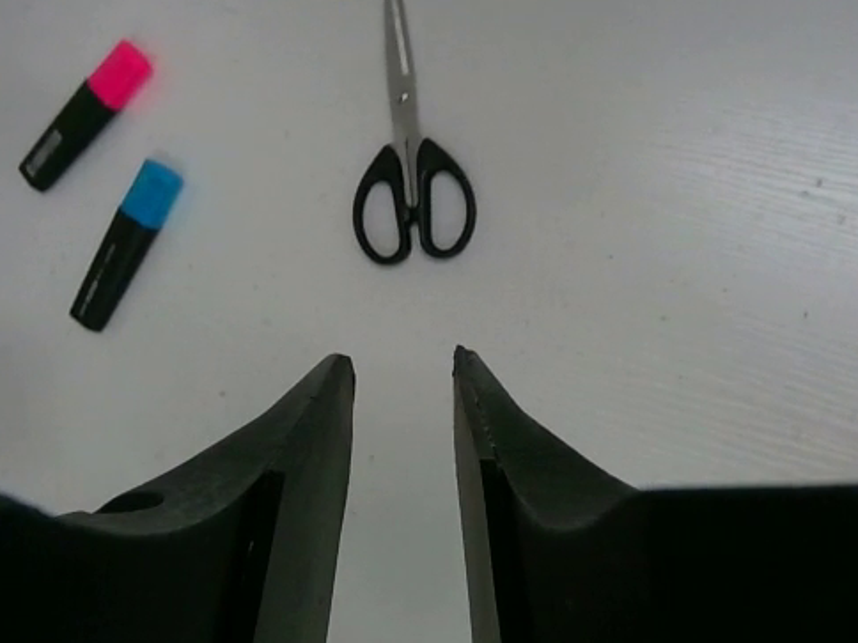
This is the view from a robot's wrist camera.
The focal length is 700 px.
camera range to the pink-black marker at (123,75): 40 cm
